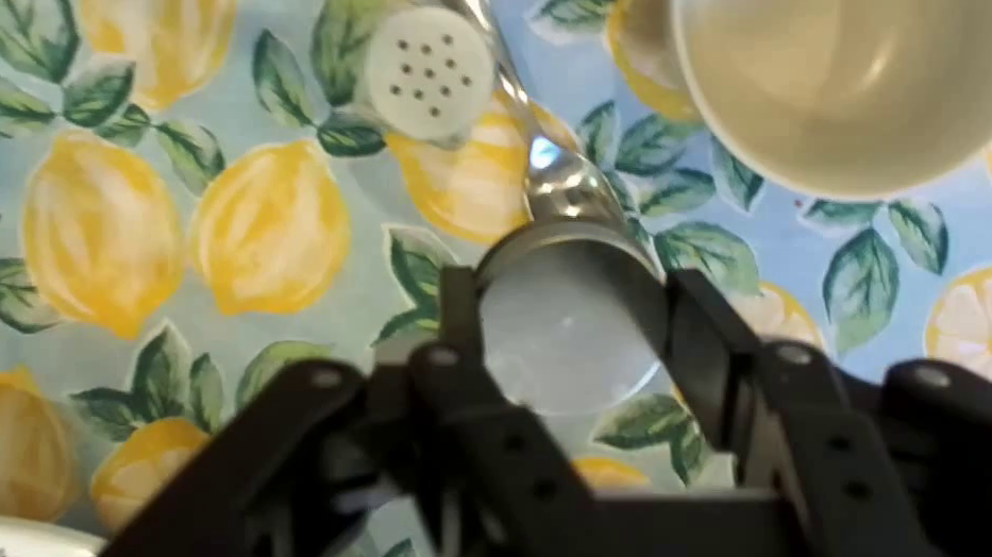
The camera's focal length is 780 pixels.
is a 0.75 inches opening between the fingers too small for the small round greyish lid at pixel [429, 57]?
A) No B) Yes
B) Yes
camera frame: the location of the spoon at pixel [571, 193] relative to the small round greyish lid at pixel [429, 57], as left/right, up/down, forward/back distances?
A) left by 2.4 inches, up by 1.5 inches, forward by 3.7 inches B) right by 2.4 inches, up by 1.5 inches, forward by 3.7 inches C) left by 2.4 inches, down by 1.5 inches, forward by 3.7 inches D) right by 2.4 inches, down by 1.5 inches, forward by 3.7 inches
D) right by 2.4 inches, down by 1.5 inches, forward by 3.7 inches
